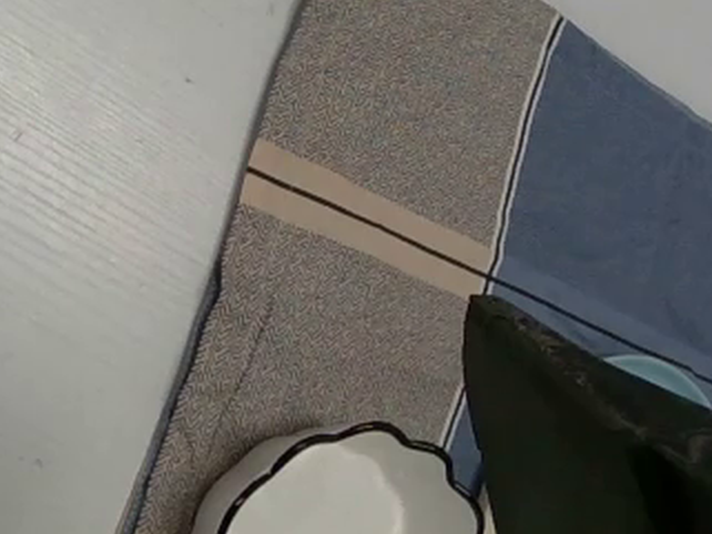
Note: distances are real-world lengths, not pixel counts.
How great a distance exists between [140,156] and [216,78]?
48 millimetres

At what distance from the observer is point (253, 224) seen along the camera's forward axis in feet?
1.21

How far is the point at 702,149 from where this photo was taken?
1.803 feet

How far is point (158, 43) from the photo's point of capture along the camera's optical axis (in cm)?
34.3

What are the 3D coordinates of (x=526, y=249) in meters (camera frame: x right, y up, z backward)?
(0.087, 0.010, -0.464)

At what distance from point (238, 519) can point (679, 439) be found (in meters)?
0.30

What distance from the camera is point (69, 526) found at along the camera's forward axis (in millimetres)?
331

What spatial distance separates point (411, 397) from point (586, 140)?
0.18m

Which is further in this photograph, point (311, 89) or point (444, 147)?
point (444, 147)

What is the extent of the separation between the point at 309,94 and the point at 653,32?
0.25 meters

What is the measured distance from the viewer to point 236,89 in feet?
1.19

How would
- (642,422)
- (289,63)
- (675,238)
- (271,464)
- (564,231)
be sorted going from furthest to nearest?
(675,238), (564,231), (289,63), (271,464), (642,422)

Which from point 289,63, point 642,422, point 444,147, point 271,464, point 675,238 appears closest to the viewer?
point 642,422

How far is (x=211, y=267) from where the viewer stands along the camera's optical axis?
1.182 feet

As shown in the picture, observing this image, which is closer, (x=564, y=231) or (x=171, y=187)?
(x=171, y=187)

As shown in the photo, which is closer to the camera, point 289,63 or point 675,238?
point 289,63

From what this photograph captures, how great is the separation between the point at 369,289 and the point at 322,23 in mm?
122

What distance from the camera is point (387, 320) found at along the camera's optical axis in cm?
41.1

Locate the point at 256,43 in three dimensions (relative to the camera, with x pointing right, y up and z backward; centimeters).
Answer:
(-4.3, 9.7, -36.8)

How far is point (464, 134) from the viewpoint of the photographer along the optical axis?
17.24 inches

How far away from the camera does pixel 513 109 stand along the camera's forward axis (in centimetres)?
45.6

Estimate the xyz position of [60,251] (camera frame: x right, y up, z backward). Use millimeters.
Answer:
(-113, 6, -324)

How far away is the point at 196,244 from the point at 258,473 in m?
0.09
